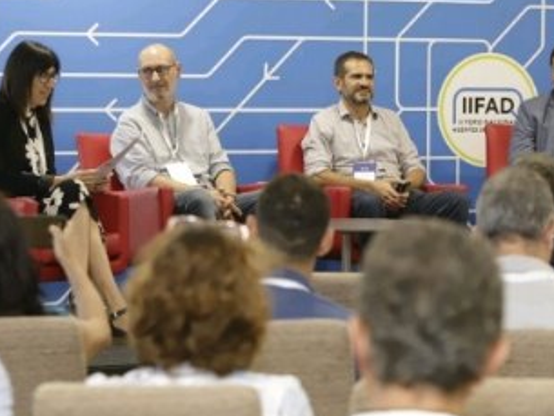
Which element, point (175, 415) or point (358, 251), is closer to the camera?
point (175, 415)

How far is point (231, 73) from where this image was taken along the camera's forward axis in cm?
989

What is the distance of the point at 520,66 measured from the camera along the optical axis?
10.2 m

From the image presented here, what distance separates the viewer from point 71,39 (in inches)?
380

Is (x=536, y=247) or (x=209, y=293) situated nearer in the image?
(x=209, y=293)

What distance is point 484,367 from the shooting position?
2.30 meters

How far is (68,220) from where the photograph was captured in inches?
317

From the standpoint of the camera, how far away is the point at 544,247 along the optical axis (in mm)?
4656

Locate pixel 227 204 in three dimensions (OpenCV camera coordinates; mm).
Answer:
(-250, -19, 9034)

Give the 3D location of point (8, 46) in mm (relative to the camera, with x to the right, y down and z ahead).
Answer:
(-1438, -867, 9537)

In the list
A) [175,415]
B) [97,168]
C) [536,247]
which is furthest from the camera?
[97,168]

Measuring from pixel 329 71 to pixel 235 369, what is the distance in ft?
22.5

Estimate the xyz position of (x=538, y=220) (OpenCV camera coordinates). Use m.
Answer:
(0.69, 0.03, 4.63)

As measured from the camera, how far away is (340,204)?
29.9 ft

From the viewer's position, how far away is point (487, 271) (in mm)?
2316

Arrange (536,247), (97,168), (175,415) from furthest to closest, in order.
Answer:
(97,168) > (536,247) > (175,415)

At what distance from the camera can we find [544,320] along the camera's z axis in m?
4.34

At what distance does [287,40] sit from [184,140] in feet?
3.43

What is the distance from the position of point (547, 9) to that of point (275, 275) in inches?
240

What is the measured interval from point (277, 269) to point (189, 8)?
540 centimetres

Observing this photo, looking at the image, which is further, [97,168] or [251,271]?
[97,168]

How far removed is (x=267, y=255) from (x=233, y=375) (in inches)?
54.1

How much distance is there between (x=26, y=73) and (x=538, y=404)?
5656 mm
